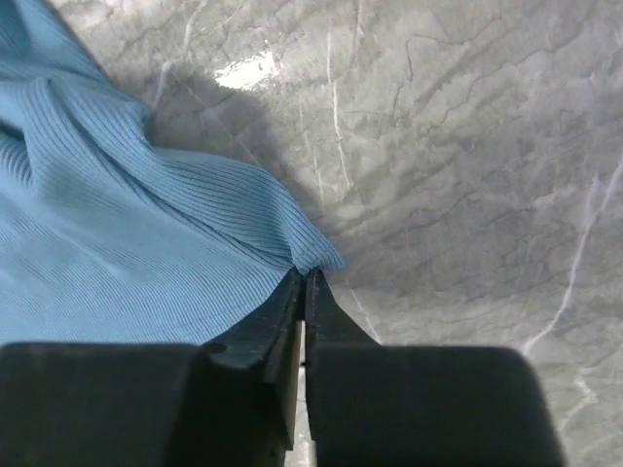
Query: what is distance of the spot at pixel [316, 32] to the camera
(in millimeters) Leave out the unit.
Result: 119
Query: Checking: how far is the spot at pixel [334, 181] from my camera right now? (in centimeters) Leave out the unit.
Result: 13.7
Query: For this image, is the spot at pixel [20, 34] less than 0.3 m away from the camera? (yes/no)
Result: yes
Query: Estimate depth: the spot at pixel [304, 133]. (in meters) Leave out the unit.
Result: 0.132
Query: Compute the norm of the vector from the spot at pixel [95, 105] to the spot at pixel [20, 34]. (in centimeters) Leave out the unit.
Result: 4.0
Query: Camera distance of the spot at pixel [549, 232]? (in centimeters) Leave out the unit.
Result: 13.2
